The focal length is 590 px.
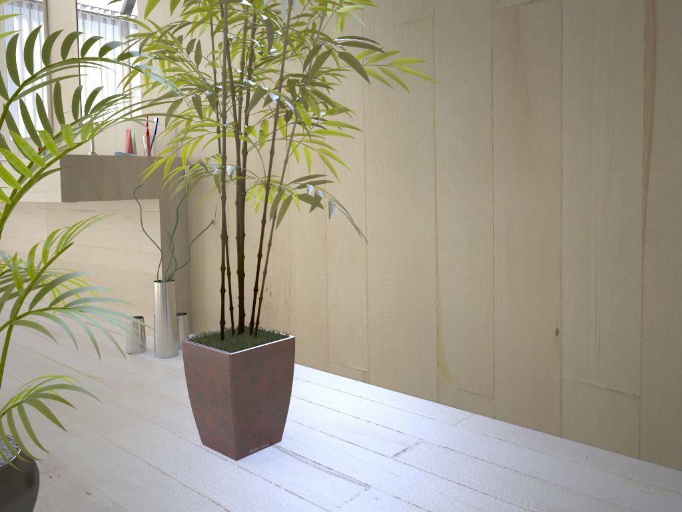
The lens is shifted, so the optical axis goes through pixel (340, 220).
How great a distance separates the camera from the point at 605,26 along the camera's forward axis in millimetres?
1354

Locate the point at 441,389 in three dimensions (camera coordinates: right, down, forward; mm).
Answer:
(294, 490, 1716)

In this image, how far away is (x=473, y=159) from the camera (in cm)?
160

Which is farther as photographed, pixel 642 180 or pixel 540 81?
pixel 540 81

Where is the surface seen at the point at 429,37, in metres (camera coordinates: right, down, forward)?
(0.25, -0.52, 1.67)

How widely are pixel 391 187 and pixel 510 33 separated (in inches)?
21.8

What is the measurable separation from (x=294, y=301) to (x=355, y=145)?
2.04 feet

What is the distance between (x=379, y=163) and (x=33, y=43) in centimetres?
102

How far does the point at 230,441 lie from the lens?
138 centimetres

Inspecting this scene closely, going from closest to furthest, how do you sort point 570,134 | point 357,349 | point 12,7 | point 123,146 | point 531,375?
point 570,134 < point 531,375 < point 357,349 < point 123,146 < point 12,7

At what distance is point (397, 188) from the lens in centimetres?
178

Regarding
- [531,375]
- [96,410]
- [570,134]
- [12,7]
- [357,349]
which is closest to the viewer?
[570,134]

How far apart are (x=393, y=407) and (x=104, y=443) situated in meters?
0.78

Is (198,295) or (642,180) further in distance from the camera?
(198,295)

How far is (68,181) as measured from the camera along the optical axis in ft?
7.18

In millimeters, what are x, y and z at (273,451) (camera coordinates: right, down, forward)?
(-164, 559, 1429)

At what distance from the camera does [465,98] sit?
1610 mm

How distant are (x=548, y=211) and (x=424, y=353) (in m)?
0.57

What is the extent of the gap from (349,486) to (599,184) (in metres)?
0.89

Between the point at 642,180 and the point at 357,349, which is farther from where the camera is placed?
the point at 357,349

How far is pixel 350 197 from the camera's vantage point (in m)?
1.91

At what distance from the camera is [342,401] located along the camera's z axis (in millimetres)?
1750

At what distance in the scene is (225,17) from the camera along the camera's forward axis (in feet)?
4.16
